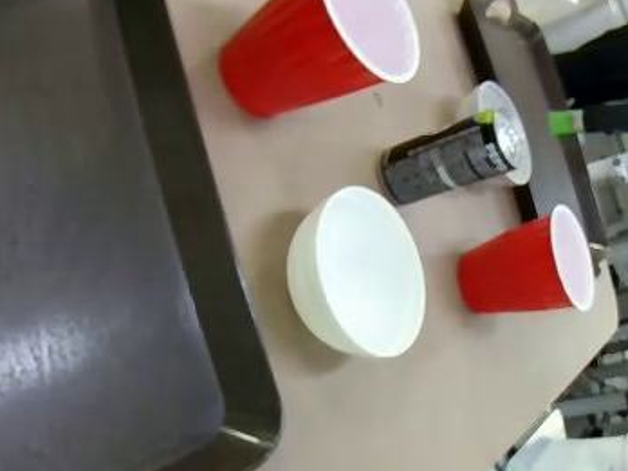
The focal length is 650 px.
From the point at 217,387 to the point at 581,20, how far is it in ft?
13.130

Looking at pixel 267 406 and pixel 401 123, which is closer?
pixel 267 406

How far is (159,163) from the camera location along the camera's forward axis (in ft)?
1.239

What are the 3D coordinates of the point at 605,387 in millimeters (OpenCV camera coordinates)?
(1134, 573, 2323)

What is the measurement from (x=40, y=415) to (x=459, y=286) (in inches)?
16.39

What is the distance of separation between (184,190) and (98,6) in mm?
129

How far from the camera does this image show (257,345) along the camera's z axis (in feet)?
1.200

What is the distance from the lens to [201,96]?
0.420 metres

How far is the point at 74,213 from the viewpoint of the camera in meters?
0.330

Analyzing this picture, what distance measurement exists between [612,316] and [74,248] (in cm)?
86.3

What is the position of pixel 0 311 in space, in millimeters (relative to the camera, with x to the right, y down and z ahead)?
(-148, 32, 283)

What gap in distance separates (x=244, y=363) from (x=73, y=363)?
103 millimetres

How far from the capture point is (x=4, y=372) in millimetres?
276

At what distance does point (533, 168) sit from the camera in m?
0.793

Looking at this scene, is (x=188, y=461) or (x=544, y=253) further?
(x=544, y=253)

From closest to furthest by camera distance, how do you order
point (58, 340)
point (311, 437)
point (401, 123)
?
1. point (58, 340)
2. point (311, 437)
3. point (401, 123)

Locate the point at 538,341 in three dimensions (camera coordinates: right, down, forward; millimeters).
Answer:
(256, 118, 708)

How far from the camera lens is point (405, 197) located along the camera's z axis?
537 mm

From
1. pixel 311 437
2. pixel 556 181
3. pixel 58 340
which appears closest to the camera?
pixel 58 340

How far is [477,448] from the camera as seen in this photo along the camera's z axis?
560 millimetres

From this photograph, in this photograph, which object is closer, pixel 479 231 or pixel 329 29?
pixel 329 29

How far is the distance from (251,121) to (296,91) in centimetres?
5.2

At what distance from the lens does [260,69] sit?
1.351ft
